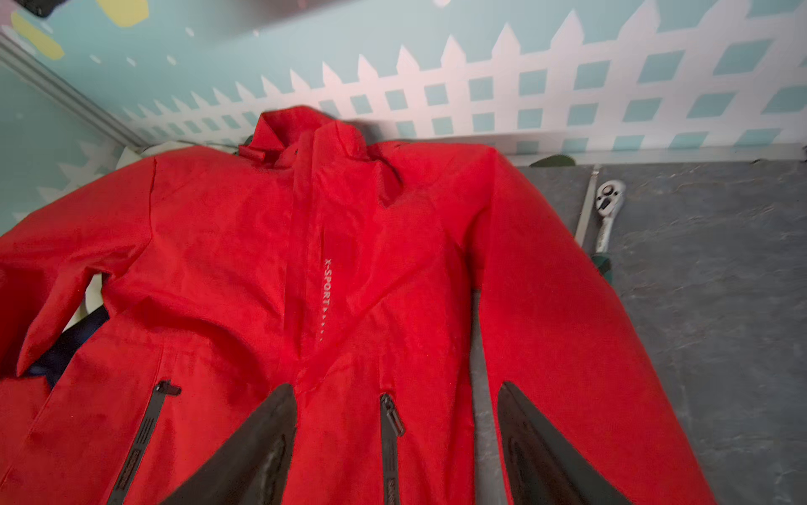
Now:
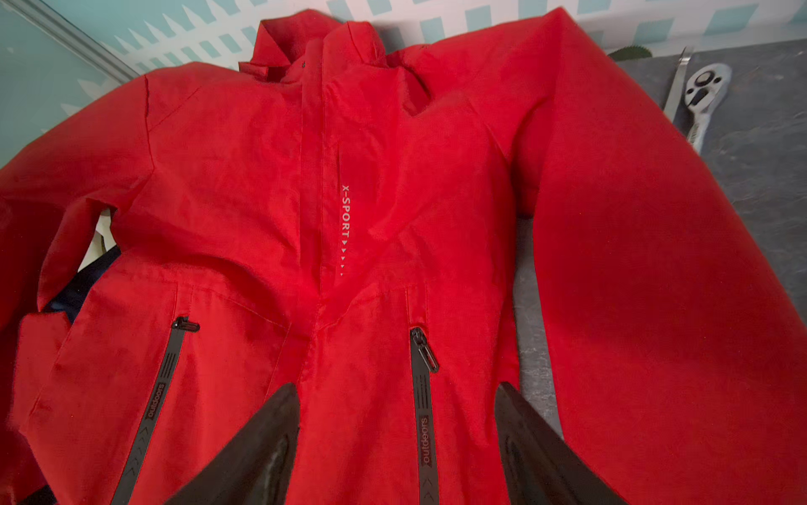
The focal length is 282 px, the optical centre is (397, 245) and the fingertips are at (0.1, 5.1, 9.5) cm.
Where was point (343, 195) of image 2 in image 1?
[325, 267]
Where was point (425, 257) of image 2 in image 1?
[394, 328]
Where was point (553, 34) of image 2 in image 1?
[489, 165]
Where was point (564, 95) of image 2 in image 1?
[497, 212]
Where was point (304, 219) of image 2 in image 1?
[289, 288]
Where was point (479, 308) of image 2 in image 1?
[439, 376]
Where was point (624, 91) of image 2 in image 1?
[540, 214]
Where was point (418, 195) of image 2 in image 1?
[389, 272]
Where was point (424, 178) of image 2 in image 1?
[395, 259]
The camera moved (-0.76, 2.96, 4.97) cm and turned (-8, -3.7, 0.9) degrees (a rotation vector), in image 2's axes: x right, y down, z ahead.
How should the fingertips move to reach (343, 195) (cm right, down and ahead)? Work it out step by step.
Same point in image 1: (325, 267)
Lens distortion: small, but non-square pixels can throw off triangulation
Estimated depth ≈ 31.4 cm
Right of the camera ≈ -6.0 cm
Down from the camera ≈ -5.2 cm
Offset = (right, down, depth) - fingertips = (-6.0, -5.2, 31.4) - (0.1, 5.1, 9.5) = (-6.1, -10.3, 21.9) cm
Would the fingertips close on that exact spot? no
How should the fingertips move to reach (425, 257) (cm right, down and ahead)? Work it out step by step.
Same point in image 1: (394, 328)
Lens distortion: small, but non-square pixels can throw off triangulation
Estimated depth ≈ 24.4 cm
Right of the camera = (x - centre x) × depth / focal length = (425 - 397) × 24.4 / 282 = 2.4 cm
Down from the camera = (y - centre y) × depth / focal length = (257 - 245) × 24.4 / 282 = 1.0 cm
Offset = (right, down, depth) - fingertips = (2.4, 1.0, 24.4) - (0.1, 5.1, 9.5) = (2.3, -4.1, 14.9) cm
Would the fingertips close on that exact spot? no
